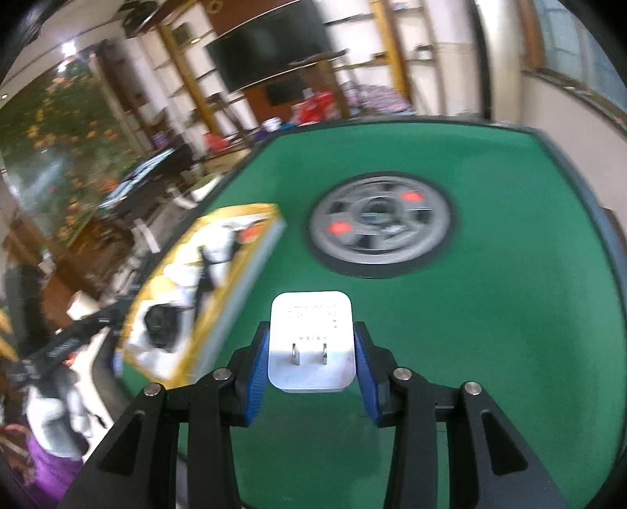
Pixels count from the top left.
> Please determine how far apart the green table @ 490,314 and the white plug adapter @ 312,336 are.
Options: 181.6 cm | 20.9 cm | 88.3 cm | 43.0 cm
20.9 cm
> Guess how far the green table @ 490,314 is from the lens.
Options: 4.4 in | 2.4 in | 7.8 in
7.8 in
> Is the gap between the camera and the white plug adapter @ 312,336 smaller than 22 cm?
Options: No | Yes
Yes
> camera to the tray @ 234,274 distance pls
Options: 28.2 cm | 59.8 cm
28.2 cm
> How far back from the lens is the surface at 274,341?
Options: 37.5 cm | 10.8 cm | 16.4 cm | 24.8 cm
10.8 cm
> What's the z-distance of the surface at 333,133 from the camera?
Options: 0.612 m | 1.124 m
0.612 m
